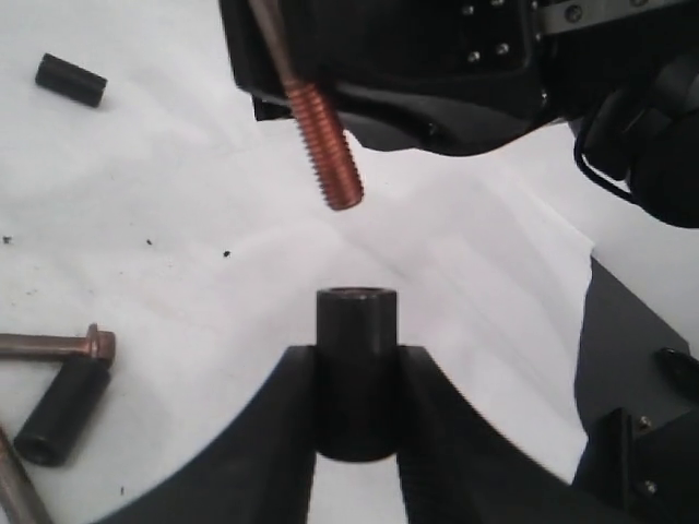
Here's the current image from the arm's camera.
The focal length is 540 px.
Question: is the sleeve at 355,314 more distant from the lens than point 222,152
Write 1 for yes and 0 for no.
Answer: 0

Question: What's the distance from my viewpoint to point 597,416? No need to be exact. Say it as you would aloud.
Answer: four hundred four millimetres

Question: depth of point 362,403
No need to be exact. Say it as you would aloud.
Answer: one hundred four millimetres

Question: At what distance from the camera does point 234,277 appear? No need to be exact. Say it as you would aloud.
Answer: two hundred ninety millimetres

